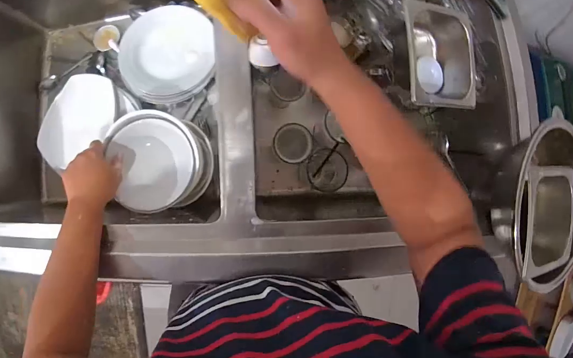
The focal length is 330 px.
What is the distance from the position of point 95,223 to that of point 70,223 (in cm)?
3.6

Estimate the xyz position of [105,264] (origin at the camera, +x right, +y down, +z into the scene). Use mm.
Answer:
(-283, 138, 455)

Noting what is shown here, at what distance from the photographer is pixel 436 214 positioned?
1.024 ft

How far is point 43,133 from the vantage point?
597 mm

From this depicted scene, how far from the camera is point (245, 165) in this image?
45.4 cm

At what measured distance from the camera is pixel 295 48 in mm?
268

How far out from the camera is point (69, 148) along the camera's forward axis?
0.615 metres

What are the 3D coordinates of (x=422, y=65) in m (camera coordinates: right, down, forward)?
(0.283, -0.222, 0.596)

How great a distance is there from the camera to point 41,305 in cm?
30.7

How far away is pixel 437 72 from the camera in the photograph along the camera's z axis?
1.948 ft

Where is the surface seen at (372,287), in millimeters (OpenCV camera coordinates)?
(432, 506, 1495)

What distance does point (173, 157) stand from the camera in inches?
22.62

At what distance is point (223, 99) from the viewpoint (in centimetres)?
45.2
